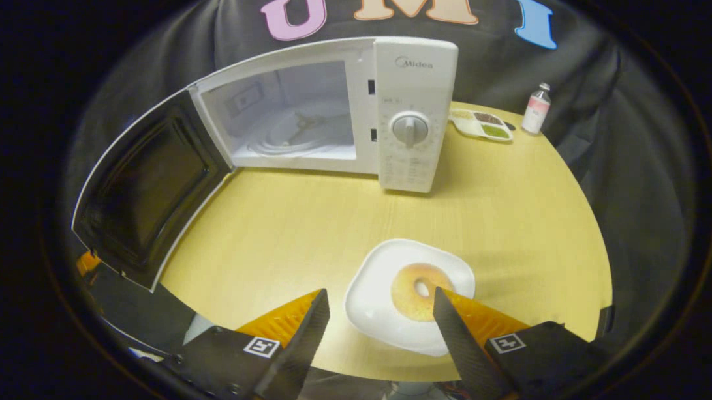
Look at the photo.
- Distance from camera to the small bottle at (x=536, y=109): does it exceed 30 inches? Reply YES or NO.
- NO
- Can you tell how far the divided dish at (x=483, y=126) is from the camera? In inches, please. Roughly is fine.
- 17 inches
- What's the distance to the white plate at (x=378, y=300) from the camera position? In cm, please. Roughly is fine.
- 21 centimetres
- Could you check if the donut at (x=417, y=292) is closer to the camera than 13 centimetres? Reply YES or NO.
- NO
